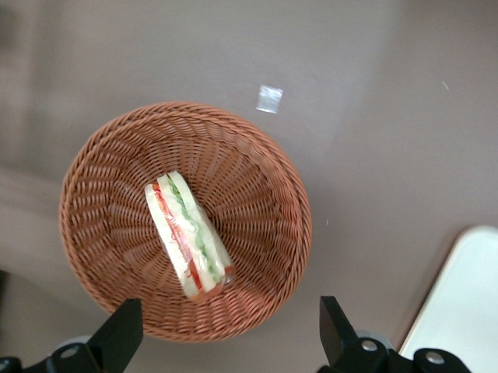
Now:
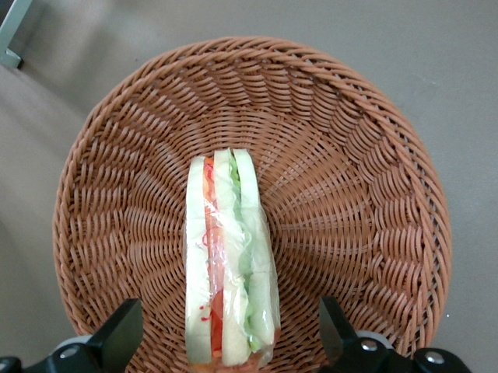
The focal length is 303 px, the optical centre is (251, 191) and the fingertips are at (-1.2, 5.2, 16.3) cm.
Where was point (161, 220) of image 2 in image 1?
[138, 231]
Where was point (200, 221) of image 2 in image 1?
[166, 227]
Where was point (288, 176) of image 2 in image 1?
[208, 177]
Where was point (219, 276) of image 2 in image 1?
[188, 253]
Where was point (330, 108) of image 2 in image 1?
[218, 130]
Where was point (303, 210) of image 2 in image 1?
[225, 194]
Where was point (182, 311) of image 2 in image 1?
[175, 279]
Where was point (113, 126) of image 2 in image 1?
[82, 185]
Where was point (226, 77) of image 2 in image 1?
[145, 130]
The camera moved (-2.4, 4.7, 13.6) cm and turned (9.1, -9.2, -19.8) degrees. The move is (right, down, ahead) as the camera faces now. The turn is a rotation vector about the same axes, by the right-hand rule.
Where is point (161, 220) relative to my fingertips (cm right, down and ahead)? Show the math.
Same point in image 1: (138, 231)
Lens distortion: small
With the camera's turn undone = (138, 231) rotated by (-9.1, 9.2, 19.8) degrees = (173, 245)
Parallax in y = 245 - 220 = 25 px
Pixels from centre = 245 - 191 = 54 px
Depth = (focal length · move down - pixels from centre · move ahead) / parallax = (303 · 4.7 - 54 · 13.6) / 25 = (1424.1 - 734.4) / 25 = 689.7 / 25 = 27.6 cm
Right of the camera = (x - centre x) · depth / focal length = (161 - 251) · 27.6 / 303 = -8.2 cm
Down from the camera = (y - centre y) · depth / focal length = (220 - 191) · 27.6 / 303 = 2.6 cm
Offset = (right, down, depth) - fingertips = (-8.2, 2.6, 27.6) - (-1.2, 5.2, 16.3) = (-7.0, -2.6, 11.3) cm
If I closed now, would that point be between the fingertips? no
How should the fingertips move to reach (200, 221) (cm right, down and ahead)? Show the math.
Same point in image 1: (166, 227)
Lens distortion: small
With the camera's turn undone = (166, 227) rotated by (-9.1, 9.2, 19.8) degrees = (199, 251)
Parallax in y = 251 - 221 = 30 px
Pixels from centre = 251 - 191 = 60 px
Depth = (focal length · move down - pixels from centre · move ahead) / parallax = (303 · 4.7 - 60 · 13.6) / 30 = (1424.1 - 816) / 30 = 608.1 / 30 = 20.3 cm
Right of the camera = (x - centre x) · depth / focal length = (200 - 251) · 20.3 / 303 = -3.4 cm
Down from the camera = (y - centre y) · depth / focal length = (221 - 191) · 20.3 / 303 = 2.0 cm
Offset = (right, down, depth) - fingertips = (-3.4, 2.0, 20.3) - (-1.2, 5.2, 16.3) = (-2.2, -3.2, 4.0) cm
If I closed now, would that point be between the fingertips? no
